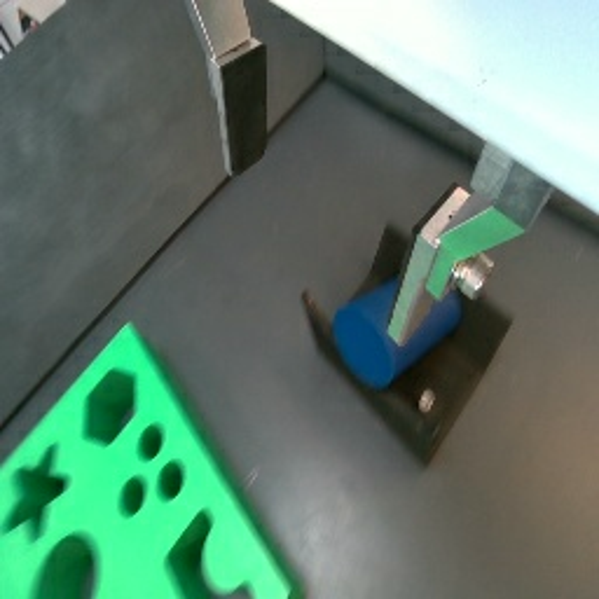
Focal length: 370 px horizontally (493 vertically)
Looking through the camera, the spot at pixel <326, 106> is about 472mm away.
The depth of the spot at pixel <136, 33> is 404mm.
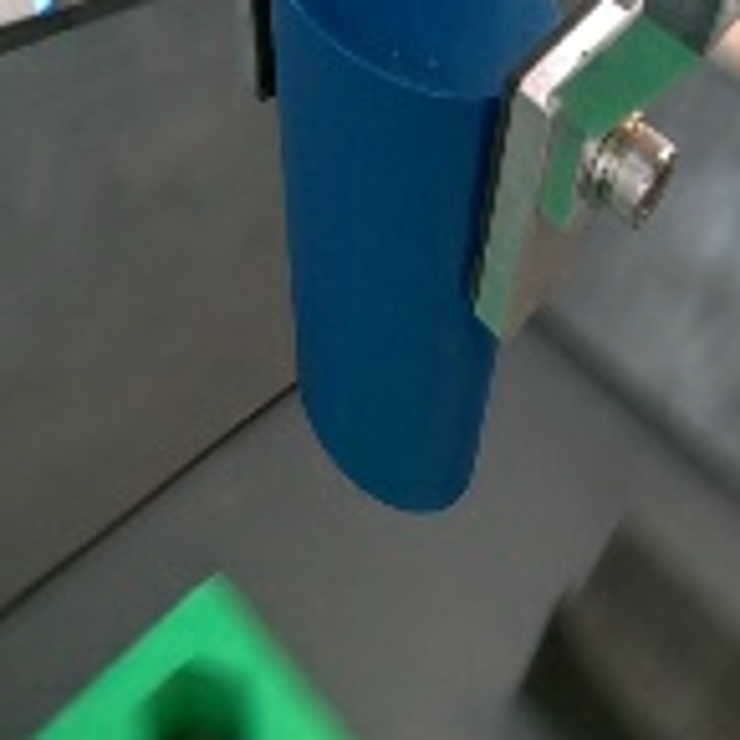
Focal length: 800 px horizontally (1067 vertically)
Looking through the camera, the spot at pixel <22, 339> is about 427mm away.
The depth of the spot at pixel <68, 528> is 443mm.
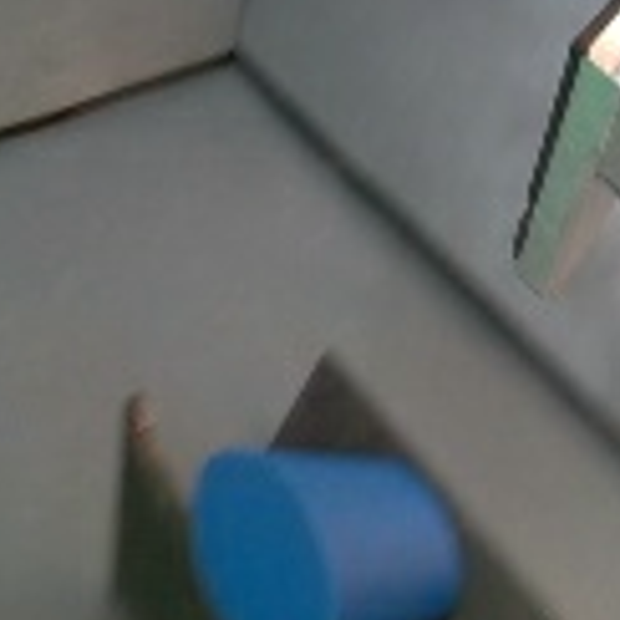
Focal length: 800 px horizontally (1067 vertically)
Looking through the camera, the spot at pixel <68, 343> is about 358mm away.
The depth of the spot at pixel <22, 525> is 303mm.
